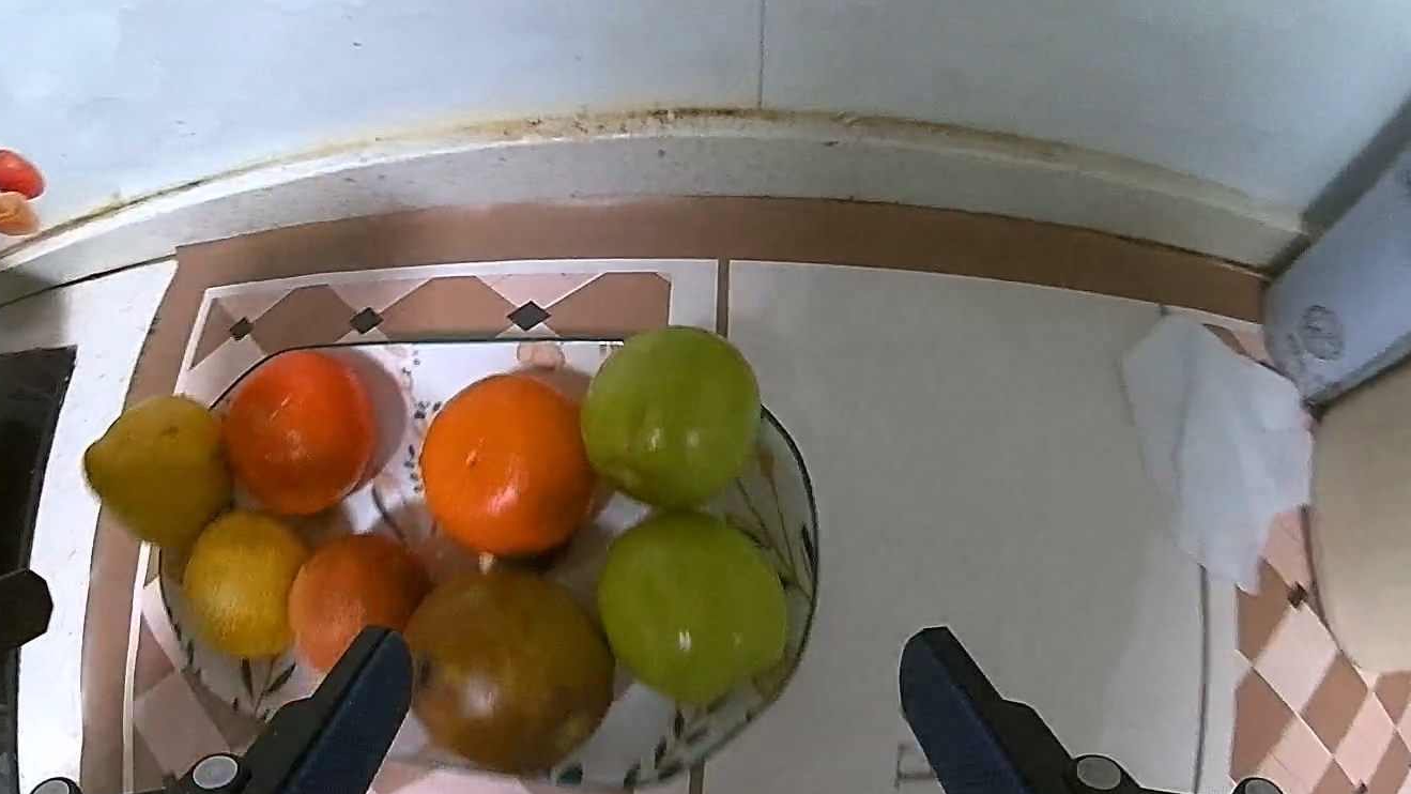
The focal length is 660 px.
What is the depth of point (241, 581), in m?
0.199
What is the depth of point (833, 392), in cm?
25.7
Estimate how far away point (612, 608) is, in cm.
19.0
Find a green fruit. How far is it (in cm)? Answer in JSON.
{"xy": [672, 403], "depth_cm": 18.4}
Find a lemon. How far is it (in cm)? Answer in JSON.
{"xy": [155, 471], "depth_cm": 19.4}
